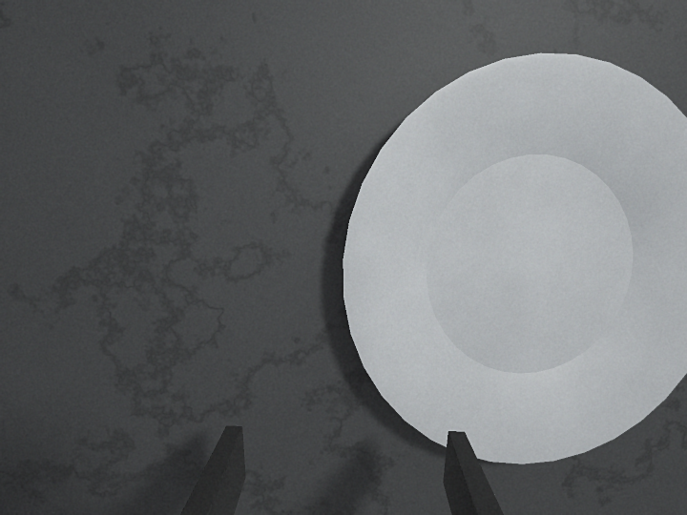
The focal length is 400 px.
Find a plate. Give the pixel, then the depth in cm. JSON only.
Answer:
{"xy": [526, 258], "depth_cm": 18.8}

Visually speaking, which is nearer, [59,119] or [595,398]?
[59,119]

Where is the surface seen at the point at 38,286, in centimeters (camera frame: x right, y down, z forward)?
(-12.5, 1.2, 16.6)

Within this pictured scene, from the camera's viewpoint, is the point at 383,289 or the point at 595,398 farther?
the point at 595,398

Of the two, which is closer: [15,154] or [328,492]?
[15,154]

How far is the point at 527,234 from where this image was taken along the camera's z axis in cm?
18.6

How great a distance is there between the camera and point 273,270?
0.177 m

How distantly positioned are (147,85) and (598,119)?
0.628 ft

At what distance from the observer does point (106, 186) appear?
164 millimetres

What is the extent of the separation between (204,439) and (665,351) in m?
0.221

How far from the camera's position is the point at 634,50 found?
0.612 ft

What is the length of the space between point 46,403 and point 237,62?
16.5cm

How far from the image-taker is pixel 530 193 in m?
0.184

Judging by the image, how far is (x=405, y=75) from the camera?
17.5 centimetres

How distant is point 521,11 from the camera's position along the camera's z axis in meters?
0.178

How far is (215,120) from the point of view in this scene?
6.56 inches

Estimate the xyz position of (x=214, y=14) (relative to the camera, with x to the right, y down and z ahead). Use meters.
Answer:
(-0.052, -0.098, 0.162)

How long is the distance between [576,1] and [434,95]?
86 millimetres
